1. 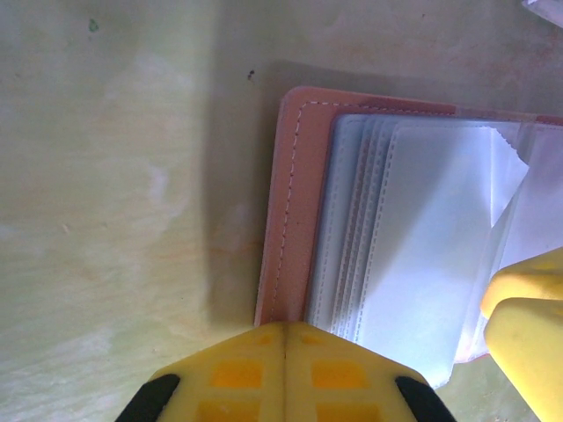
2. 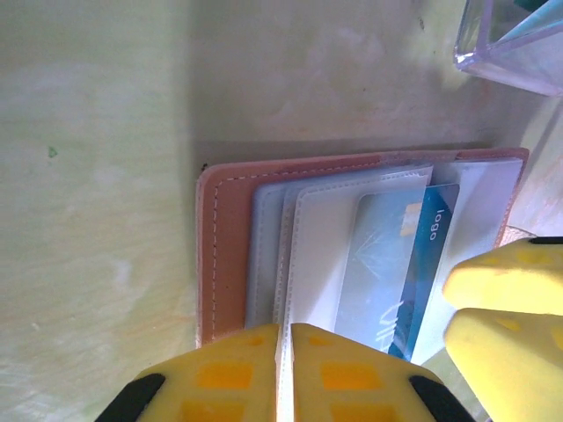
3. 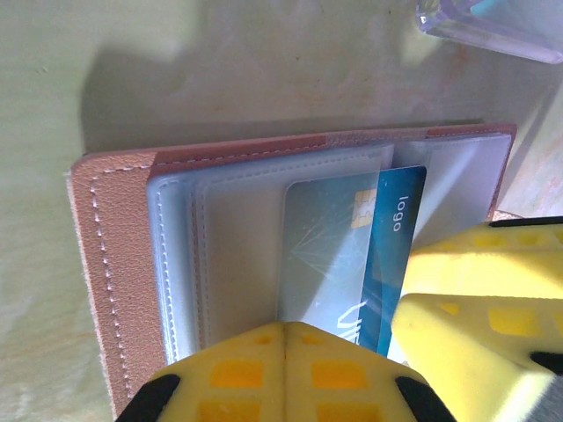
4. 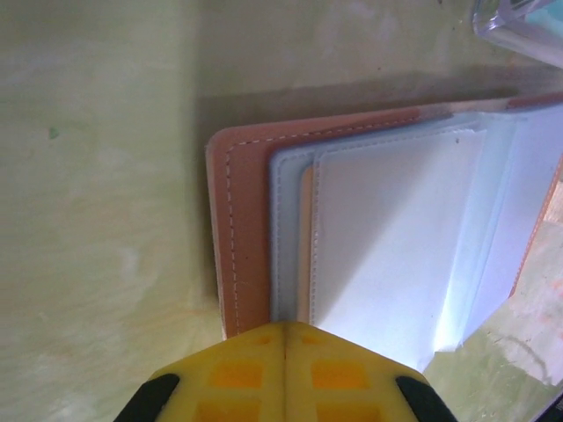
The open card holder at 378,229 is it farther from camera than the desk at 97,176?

yes

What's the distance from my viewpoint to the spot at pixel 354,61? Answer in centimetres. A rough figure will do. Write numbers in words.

nine centimetres

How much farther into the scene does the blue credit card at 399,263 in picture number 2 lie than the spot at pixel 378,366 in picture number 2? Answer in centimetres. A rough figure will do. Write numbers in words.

five centimetres

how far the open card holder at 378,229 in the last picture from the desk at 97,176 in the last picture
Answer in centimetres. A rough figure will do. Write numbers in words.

seven centimetres

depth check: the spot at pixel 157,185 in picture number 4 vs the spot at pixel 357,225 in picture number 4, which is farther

the spot at pixel 357,225 in picture number 4

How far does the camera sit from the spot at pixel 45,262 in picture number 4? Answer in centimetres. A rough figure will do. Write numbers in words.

six centimetres

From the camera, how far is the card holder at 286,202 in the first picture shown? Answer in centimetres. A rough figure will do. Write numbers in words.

eight centimetres

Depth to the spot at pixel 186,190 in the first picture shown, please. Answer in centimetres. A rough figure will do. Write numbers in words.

seven centimetres

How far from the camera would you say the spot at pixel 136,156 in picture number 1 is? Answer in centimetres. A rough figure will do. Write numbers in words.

six centimetres

